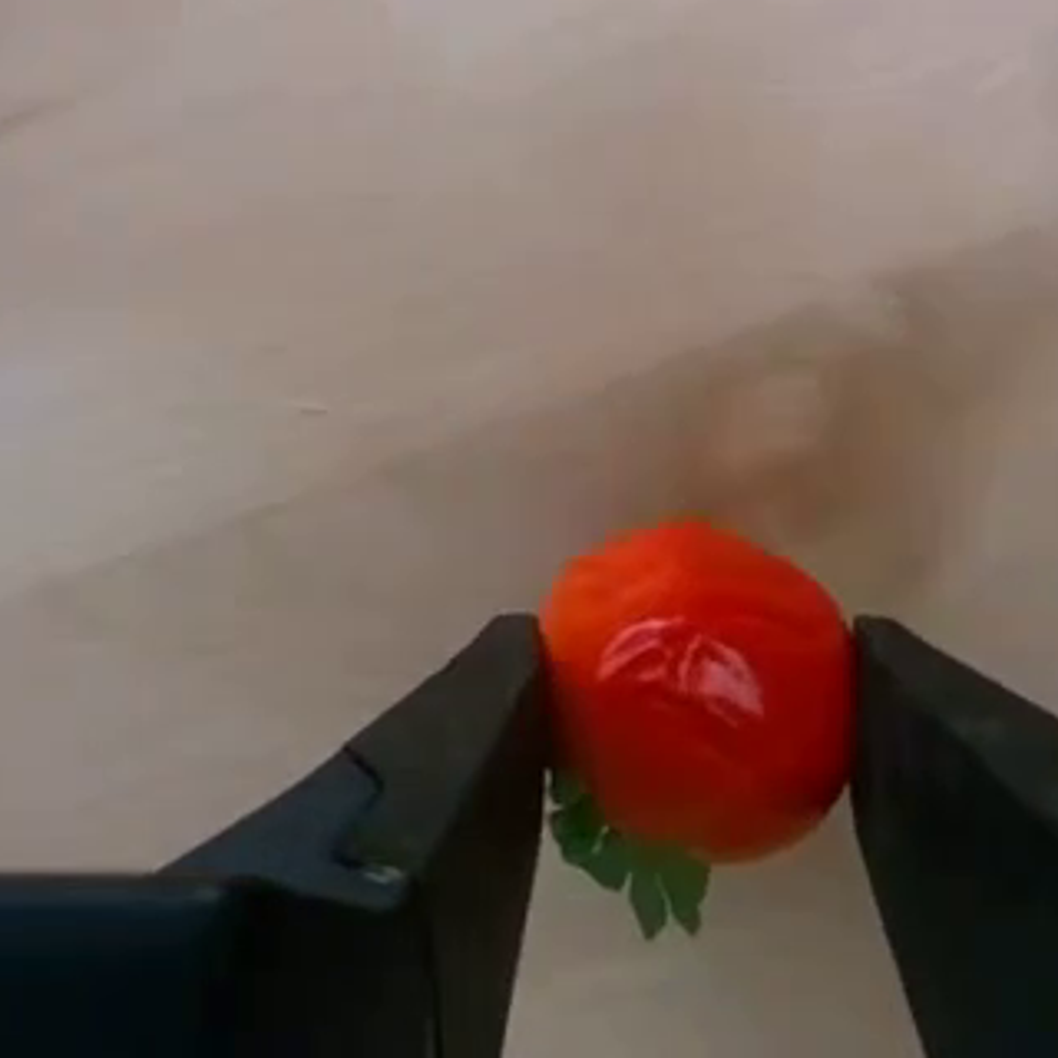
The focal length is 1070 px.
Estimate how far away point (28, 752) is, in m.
0.139
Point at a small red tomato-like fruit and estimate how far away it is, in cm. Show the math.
Position in the image: (695, 629)
Opposite edges: (678, 522), (729, 862)
Span in the image = sqrt((729 - 678)^2 + (862 - 522)^2) = 344 px
Actual span: about 3.1 cm
Distance = focal length * actual span / span in the image = 1070 * 3.1 / 344 = 9.6 cm
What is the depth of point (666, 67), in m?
0.111
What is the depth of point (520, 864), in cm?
9.0
